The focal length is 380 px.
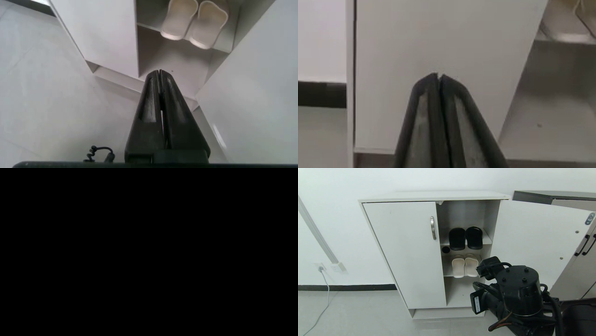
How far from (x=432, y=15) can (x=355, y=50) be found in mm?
100

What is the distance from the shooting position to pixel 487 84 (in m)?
0.507

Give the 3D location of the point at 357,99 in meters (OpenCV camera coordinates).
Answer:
(-0.120, 0.020, 0.484)

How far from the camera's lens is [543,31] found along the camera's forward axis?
54.8 cm

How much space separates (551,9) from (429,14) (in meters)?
0.232

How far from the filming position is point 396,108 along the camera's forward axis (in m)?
0.505

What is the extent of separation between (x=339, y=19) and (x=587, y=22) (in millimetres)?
417

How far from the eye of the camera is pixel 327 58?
726mm

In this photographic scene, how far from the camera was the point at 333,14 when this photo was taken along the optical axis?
67.4cm

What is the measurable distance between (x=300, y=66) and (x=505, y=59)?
43.8 cm

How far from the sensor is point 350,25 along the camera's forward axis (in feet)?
1.364

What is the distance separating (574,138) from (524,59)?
0.266m

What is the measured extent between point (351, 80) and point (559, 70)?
0.487 m

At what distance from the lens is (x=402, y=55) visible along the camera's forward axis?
454 millimetres

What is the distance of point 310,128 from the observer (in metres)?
0.732

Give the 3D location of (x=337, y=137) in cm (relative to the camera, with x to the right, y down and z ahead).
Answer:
(-22.2, 10.7, 73.1)

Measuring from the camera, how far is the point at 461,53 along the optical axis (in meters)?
0.468

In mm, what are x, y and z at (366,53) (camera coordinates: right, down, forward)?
(-98, -36, 443)
